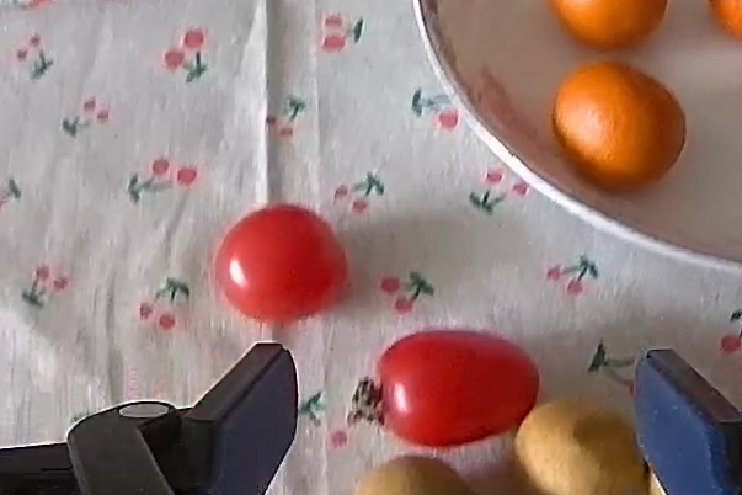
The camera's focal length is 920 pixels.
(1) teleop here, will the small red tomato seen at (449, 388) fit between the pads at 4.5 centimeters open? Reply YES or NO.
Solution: YES.
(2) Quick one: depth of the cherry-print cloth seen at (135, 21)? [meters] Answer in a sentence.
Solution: The z-distance from the camera to the cherry-print cloth seen at (135, 21) is 0.26 meters.
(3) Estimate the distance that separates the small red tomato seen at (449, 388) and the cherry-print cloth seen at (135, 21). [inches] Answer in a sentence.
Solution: The distance from the small red tomato seen at (449, 388) to the cherry-print cloth seen at (135, 21) is 6 inches.
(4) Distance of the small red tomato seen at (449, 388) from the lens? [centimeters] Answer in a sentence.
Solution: Seen from the camera, the small red tomato seen at (449, 388) lies at a depth of 18 centimeters.
